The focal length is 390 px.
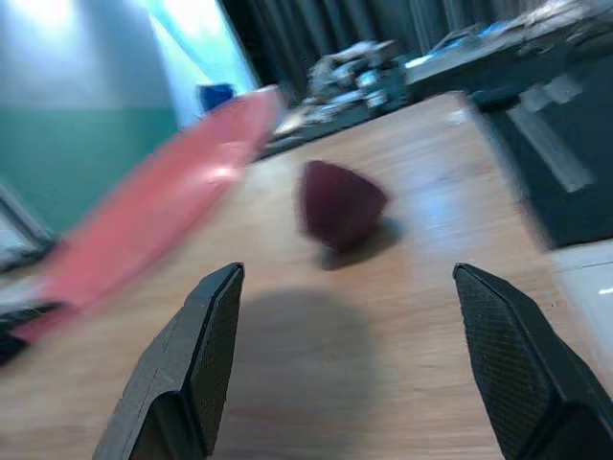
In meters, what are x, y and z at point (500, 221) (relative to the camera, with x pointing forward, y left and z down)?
(0.298, -0.149, -0.004)

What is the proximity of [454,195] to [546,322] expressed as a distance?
11.95 inches

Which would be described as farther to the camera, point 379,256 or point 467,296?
point 379,256

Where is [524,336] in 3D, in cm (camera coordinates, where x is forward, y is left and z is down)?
(7.3, -4.1, 2.1)

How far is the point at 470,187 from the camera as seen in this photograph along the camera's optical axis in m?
0.358

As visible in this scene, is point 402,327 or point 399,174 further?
point 399,174

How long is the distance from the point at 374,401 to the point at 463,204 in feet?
0.653

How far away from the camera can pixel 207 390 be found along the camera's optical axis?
2.88 inches

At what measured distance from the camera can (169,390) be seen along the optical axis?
6.4 centimetres

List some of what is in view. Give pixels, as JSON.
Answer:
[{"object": "dark red bowl", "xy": [337, 205]}]

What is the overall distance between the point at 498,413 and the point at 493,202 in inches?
10.77

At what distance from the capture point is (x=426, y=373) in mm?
216

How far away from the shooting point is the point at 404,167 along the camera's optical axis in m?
0.472

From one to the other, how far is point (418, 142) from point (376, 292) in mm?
297

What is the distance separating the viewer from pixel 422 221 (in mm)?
350

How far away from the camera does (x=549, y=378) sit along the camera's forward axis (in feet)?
0.213

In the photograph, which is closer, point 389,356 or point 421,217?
point 389,356

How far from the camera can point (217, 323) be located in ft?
0.268
